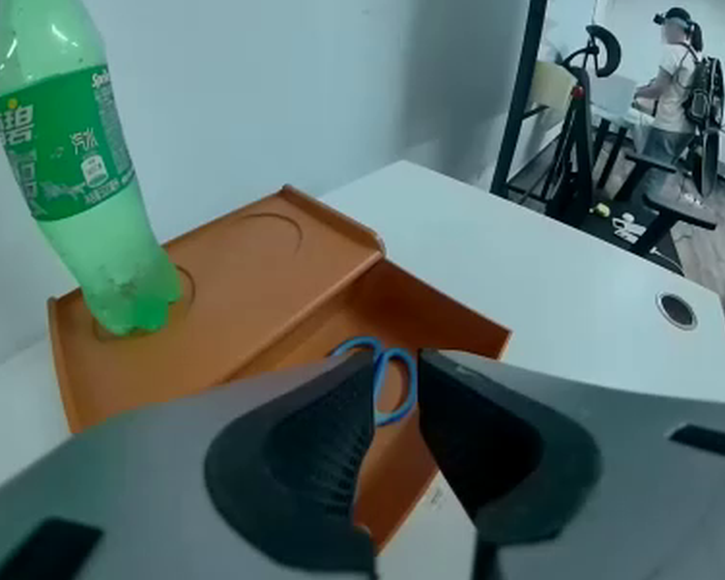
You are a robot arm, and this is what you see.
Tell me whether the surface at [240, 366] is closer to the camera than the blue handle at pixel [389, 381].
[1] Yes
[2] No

1

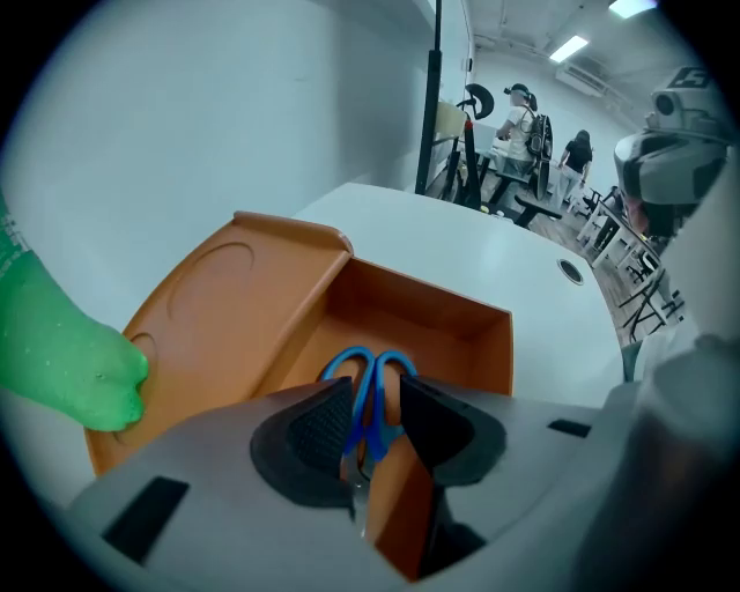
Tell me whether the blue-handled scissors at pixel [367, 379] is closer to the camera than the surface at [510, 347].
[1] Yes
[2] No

2

